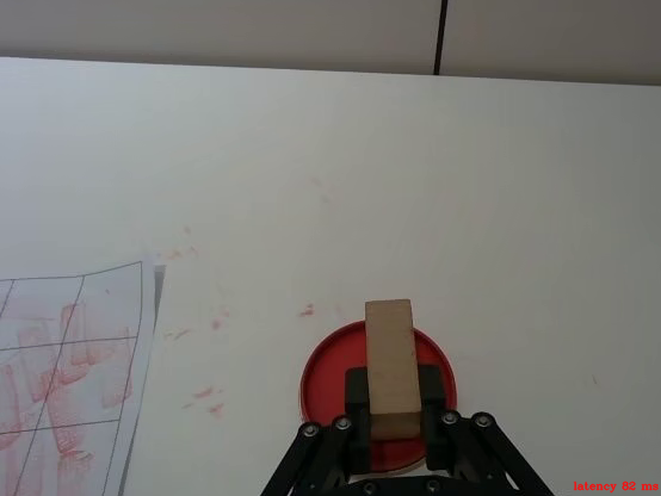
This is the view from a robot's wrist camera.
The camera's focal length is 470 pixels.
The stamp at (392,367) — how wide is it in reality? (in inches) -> 0.7 inches
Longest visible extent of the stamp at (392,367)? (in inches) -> 1.9 inches
